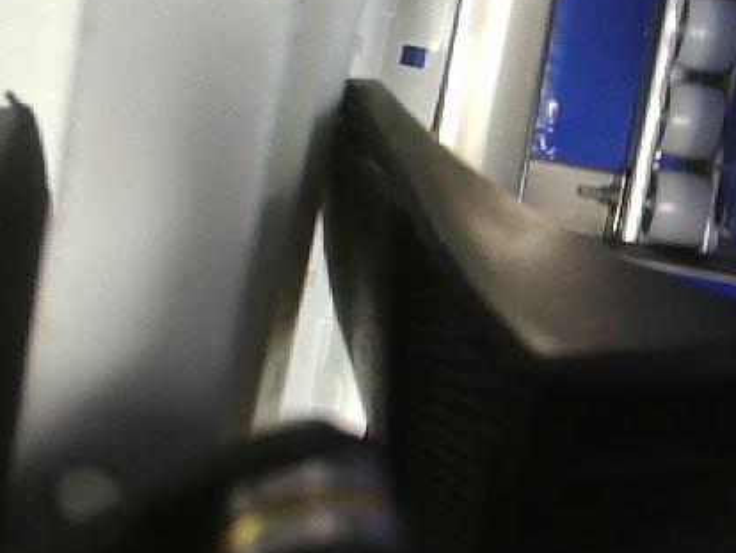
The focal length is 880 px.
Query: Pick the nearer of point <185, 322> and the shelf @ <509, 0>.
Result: point <185, 322>
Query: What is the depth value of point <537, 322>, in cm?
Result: 6.2 cm
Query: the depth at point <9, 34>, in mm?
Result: 279 mm
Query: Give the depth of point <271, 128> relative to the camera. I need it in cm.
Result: 9.2 cm
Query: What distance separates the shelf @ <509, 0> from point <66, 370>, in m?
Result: 0.259 m
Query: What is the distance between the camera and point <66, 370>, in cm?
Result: 8.1 cm
